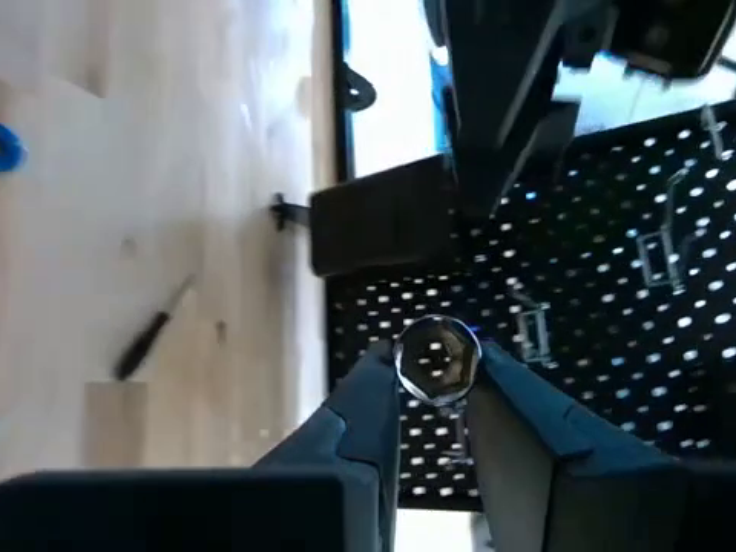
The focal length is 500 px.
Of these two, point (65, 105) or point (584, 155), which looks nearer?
point (65, 105)

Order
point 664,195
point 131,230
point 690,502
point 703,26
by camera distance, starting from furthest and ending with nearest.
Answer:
point 664,195 > point 131,230 > point 703,26 > point 690,502

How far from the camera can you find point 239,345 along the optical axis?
1.365 feet

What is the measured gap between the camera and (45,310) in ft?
0.899

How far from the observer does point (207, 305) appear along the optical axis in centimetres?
38.9

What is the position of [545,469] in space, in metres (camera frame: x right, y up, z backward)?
(0.022, -0.024, -0.060)

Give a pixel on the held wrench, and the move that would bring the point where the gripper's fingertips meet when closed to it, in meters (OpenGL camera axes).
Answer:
[439, 351], offset (-0.001, 0.004, 0.012)

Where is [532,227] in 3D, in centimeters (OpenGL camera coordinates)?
(14.7, 4.3, -43.4)

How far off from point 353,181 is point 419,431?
23.2 cm

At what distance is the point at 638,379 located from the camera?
1.228 ft

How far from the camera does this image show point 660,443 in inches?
14.15

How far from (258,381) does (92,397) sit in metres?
0.156

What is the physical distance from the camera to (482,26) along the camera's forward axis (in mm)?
149

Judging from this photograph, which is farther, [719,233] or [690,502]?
[719,233]

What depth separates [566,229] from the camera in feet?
1.379

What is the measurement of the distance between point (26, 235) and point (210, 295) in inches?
5.56

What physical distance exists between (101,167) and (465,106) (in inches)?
10.37

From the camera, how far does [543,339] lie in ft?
1.350
